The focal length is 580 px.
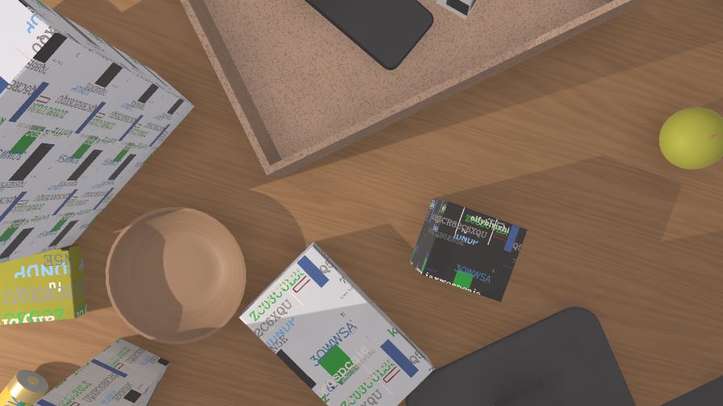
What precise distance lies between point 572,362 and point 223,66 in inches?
17.79

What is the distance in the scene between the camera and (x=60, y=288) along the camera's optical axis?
552 millimetres

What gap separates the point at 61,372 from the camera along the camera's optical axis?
0.584m

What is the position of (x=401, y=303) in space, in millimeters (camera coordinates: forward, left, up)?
(601, -41, -104)

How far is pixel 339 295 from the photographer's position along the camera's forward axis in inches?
21.85

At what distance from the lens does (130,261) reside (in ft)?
1.867

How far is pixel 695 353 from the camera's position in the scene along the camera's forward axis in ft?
2.038

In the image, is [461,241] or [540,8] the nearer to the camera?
[461,241]

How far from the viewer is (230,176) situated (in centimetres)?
58.5

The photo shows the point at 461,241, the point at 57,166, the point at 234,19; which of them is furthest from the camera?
the point at 234,19

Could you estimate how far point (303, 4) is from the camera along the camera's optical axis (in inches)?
22.81

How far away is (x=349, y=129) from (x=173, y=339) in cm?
28.8

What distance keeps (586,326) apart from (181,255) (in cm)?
42.0

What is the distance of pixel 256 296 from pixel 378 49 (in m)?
0.278

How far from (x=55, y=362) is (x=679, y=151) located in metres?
0.653

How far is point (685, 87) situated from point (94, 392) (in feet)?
2.078

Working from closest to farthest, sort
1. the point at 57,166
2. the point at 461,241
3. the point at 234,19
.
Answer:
the point at 57,166 → the point at 461,241 → the point at 234,19

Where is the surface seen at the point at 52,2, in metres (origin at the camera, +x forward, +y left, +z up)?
(0.569, 0.303, 0.197)

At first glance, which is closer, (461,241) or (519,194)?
(461,241)

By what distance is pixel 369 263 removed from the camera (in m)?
0.597

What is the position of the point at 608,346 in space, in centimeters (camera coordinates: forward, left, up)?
(60.5, -25.7, -15.0)

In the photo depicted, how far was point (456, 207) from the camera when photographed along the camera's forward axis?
521 mm
